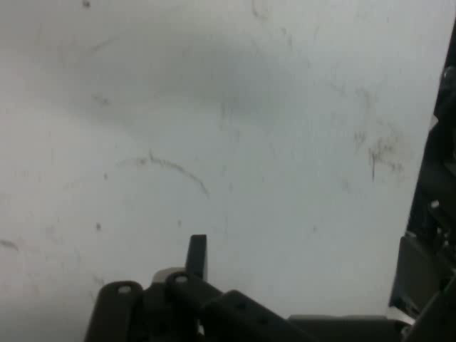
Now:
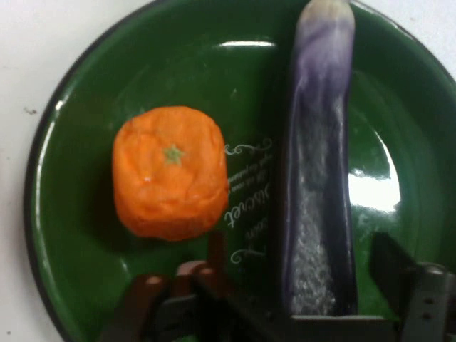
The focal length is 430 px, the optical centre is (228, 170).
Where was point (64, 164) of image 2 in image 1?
out of view
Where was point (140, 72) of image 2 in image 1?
out of view
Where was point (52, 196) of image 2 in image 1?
out of view
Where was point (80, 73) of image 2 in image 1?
out of view
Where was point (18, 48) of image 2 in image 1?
out of view
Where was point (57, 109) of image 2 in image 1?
out of view
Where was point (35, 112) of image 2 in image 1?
out of view
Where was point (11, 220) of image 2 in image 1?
out of view
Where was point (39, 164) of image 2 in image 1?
out of view
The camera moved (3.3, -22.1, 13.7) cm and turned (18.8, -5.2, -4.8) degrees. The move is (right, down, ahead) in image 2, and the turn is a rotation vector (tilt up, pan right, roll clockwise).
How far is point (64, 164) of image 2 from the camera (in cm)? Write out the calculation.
In image 1: out of view, so can't triangulate
Depth ≈ 20.4 cm
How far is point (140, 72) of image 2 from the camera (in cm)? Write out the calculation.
In image 1: out of view, so can't triangulate
Depth ≈ 22.7 cm
